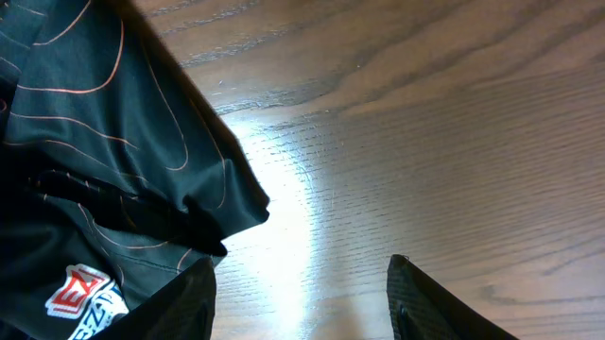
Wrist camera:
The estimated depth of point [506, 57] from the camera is 16.8 cm.
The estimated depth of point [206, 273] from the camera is 8.7 cm.
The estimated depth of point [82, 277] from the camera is 19.3 cm.
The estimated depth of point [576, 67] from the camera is 17.3 cm.
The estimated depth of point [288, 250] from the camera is 23.3 cm.
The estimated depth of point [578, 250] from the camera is 24.5 cm.
